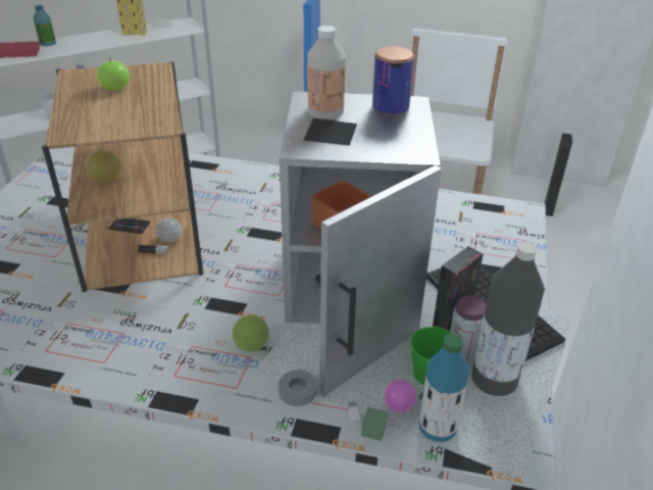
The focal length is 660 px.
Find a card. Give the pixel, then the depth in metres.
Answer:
(130, 226), 1.597 metres

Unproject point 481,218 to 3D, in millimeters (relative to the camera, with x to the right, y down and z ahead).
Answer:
(390, -66, 1654)

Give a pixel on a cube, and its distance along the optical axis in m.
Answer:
(374, 424), 1.109 m

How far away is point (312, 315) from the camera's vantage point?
4.417ft

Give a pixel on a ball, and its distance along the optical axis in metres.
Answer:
[168, 230], 1.511 metres

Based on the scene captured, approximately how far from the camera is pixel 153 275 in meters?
1.456

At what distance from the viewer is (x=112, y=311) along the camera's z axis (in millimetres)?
1372

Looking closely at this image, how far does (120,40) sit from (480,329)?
6.952 ft

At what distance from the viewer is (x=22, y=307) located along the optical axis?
1.379m

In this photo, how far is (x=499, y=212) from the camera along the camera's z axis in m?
1.677

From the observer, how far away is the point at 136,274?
1458 millimetres

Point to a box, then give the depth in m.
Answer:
(456, 284), 1.209 m

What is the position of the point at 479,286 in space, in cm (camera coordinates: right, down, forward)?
(33.1, 9.0, 142.1)

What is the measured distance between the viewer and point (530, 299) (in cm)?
106.1

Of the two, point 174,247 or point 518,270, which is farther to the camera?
point 174,247

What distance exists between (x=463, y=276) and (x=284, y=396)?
0.393m

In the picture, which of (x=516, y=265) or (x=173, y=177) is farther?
(x=173, y=177)

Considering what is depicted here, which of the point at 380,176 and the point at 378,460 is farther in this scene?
the point at 380,176

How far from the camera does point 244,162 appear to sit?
1.853 m

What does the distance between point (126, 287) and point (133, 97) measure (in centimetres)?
39.8

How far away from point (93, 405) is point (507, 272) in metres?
0.765
